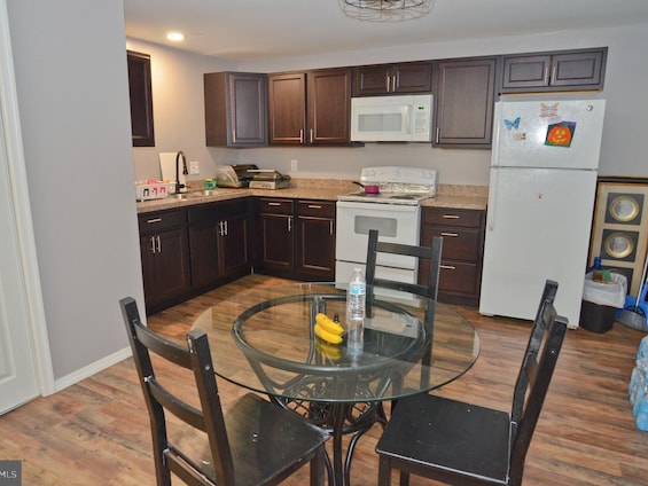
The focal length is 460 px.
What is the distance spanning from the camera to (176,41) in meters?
4.04

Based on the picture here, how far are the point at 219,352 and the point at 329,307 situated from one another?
656 mm

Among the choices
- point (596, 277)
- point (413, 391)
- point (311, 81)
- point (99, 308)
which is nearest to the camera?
point (413, 391)

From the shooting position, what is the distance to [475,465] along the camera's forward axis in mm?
1368

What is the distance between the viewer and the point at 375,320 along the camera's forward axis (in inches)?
78.9

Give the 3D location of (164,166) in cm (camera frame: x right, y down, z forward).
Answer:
(-151, -72, 429)

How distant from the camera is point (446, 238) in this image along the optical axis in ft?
12.7

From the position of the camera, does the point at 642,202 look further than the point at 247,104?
No

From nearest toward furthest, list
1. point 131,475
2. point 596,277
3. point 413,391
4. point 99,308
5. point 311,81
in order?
point 413,391 → point 131,475 → point 99,308 → point 596,277 → point 311,81

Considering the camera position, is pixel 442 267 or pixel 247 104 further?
pixel 247 104

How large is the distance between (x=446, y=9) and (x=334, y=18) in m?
0.79

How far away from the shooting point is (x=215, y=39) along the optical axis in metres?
3.97

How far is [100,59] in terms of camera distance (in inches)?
103

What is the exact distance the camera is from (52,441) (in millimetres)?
2107

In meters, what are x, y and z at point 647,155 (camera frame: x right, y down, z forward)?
(2.57, -0.70, 3.74)

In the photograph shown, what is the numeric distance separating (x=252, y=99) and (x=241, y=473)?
4055 millimetres

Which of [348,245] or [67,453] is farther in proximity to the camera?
[348,245]

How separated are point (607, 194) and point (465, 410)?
3062mm

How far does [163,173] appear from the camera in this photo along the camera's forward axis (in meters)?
4.27

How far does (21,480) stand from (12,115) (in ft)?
5.44

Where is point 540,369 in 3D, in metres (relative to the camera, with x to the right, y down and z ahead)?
(0.57, 0.34, 1.23)

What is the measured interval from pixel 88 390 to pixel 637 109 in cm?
441

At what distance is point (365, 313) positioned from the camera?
80.9 inches
